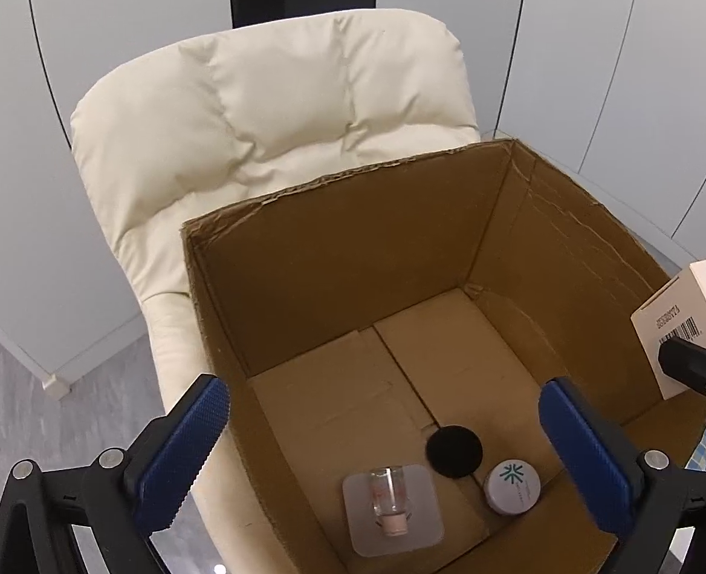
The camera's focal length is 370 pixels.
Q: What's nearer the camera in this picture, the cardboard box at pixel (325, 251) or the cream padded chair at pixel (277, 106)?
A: cardboard box
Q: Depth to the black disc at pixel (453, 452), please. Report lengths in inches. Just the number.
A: 12.6
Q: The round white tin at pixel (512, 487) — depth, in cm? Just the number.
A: 28.8
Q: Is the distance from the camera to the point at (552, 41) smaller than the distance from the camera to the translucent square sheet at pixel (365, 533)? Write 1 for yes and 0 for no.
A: 0
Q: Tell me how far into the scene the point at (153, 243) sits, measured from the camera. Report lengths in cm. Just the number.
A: 33.6
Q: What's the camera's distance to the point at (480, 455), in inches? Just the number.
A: 12.5
